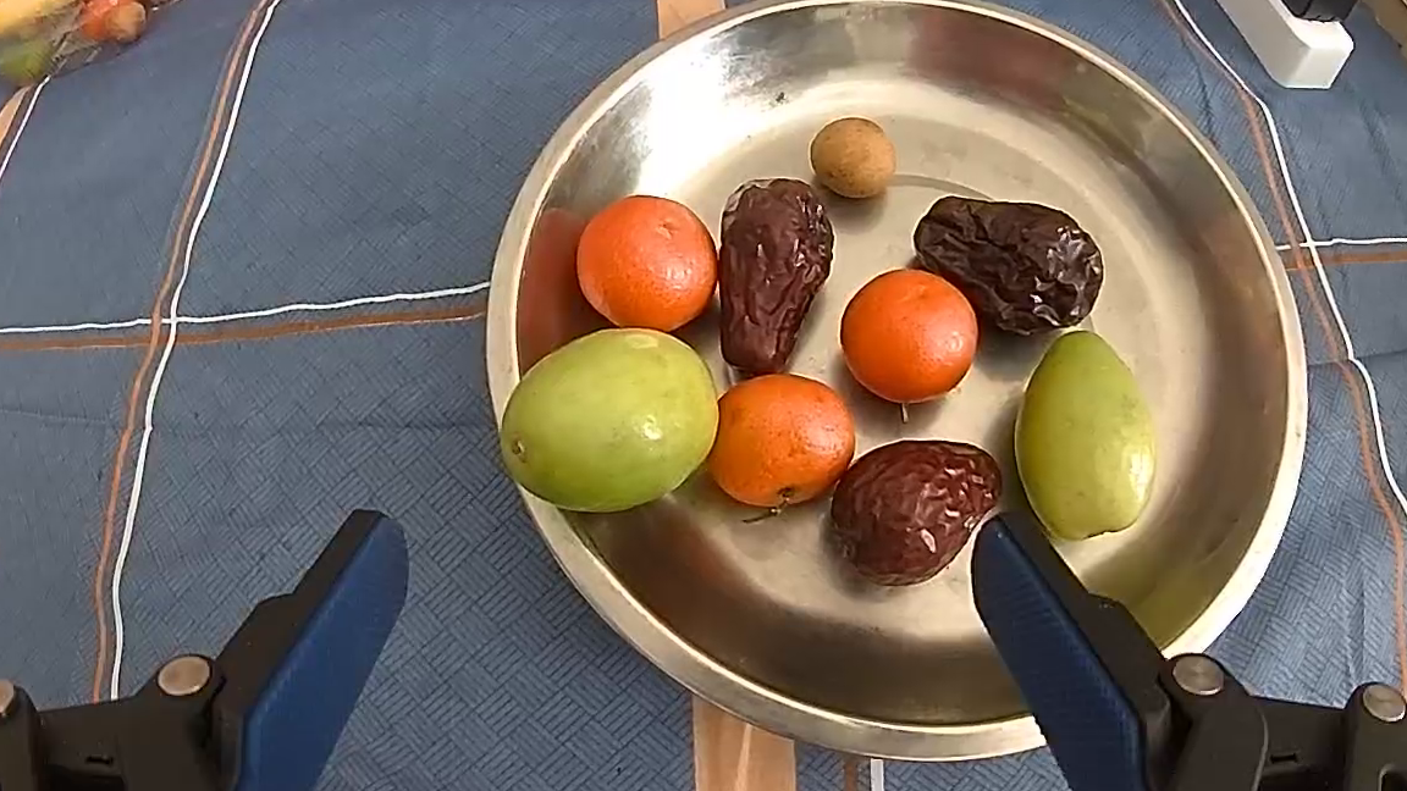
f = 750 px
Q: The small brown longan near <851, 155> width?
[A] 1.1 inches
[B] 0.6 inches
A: [A] 1.1 inches
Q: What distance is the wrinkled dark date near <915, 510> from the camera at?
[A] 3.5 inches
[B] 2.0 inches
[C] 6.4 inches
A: [C] 6.4 inches
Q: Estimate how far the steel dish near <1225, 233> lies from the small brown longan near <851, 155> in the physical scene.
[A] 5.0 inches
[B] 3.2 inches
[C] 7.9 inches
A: [A] 5.0 inches
